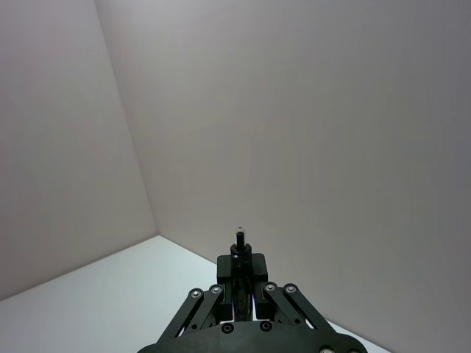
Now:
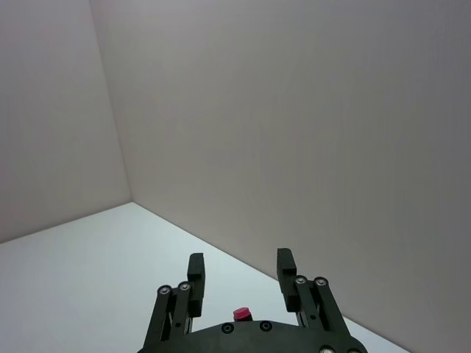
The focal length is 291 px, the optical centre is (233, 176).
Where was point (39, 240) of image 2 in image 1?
[74, 278]
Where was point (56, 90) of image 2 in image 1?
[83, 137]
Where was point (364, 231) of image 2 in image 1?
[382, 254]
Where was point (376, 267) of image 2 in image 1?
[398, 290]
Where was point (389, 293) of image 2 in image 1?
[416, 317]
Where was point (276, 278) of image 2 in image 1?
hidden
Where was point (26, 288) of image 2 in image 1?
[64, 326]
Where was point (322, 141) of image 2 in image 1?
[330, 168]
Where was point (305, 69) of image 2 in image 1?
[306, 102]
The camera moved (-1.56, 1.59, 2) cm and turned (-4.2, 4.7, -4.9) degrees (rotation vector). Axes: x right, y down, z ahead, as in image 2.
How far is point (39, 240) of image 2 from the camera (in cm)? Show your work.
Match in image 1: (74, 278)
Lens distortion: small
Without the rotation = (74, 278) rotated by (4.2, -4.7, 4.9) degrees = (38, 244)
Parallax in y = 244 - 240 = 4 px, too small to triangulate
Estimated depth: about 72.0 cm
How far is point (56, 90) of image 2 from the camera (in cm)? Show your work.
Match in image 1: (83, 137)
Lens distortion: small
Without the rotation = (83, 137) rotated by (4.2, -4.7, 4.9) degrees = (54, 98)
Parallax in y = 98 - 90 = 8 px, too small to triangulate
Estimated depth: about 73.1 cm
